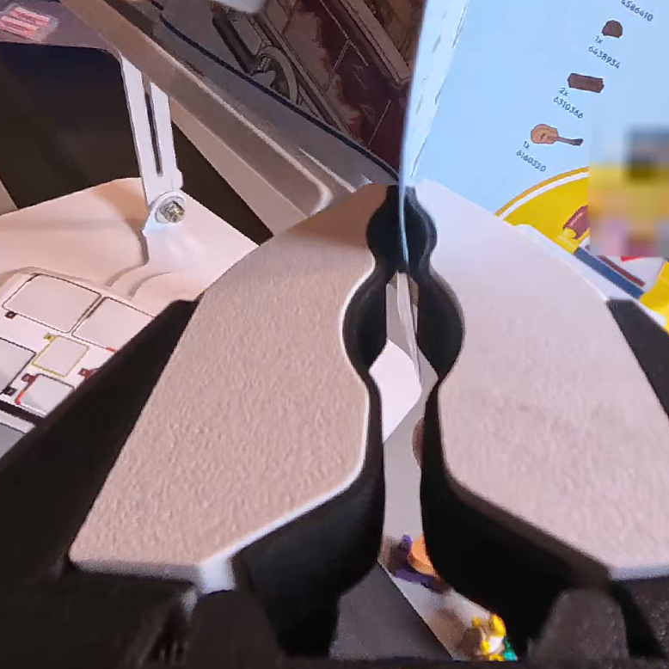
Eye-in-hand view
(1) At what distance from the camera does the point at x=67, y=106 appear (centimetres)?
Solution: 48.1 centimetres
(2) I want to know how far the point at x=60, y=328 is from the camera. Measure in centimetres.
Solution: 32.9 centimetres
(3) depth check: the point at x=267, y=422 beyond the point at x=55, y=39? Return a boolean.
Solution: False
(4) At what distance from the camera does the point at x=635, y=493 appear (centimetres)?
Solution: 7.0 centimetres
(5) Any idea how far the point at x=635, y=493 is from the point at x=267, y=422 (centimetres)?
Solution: 4.0 centimetres
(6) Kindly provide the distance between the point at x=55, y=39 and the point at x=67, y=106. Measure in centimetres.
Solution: 10.4 centimetres
